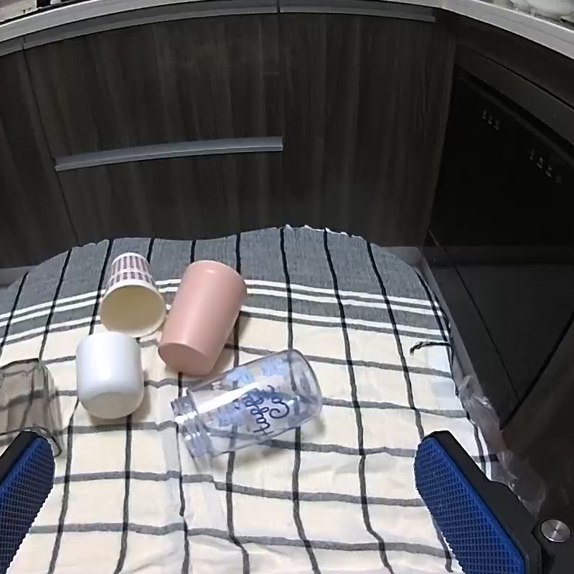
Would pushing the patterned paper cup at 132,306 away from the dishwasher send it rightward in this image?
no
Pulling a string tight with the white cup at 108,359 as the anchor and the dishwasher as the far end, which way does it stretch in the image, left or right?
right
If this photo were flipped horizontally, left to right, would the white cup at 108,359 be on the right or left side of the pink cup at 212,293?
right
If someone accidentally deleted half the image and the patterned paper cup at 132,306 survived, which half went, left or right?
right
